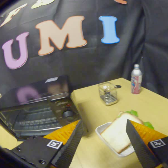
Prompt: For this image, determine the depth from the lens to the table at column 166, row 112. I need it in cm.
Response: 25.6 centimeters.

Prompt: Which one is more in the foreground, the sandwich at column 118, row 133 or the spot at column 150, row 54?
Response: The sandwich at column 118, row 133.

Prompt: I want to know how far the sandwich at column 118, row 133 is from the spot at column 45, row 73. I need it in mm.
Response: 627 millimeters.

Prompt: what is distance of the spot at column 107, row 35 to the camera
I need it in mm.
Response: 619 millimeters.

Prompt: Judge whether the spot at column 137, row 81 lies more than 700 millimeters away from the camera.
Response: No.

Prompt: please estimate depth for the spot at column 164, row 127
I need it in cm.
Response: 19.7 centimeters.

